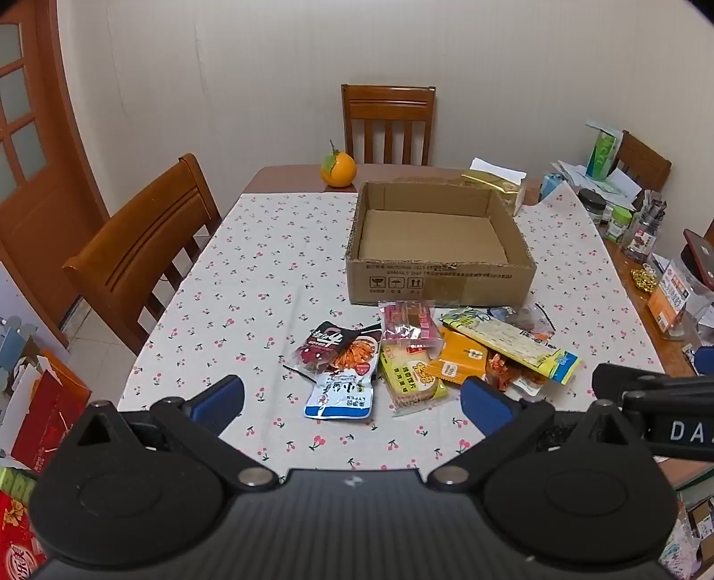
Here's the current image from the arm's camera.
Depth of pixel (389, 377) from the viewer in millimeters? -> 357 mm
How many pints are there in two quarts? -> Four pints
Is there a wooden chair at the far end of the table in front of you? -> Yes, a wooden chair stands at the far end of the table.
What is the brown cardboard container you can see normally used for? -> Packing, storing or shipping things
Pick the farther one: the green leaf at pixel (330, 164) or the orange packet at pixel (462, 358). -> The green leaf
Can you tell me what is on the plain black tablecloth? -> The tablecloth isn't plain black; it is white with a small red floral or cherry-like pattern, and it has packets and a cardboard box on it.
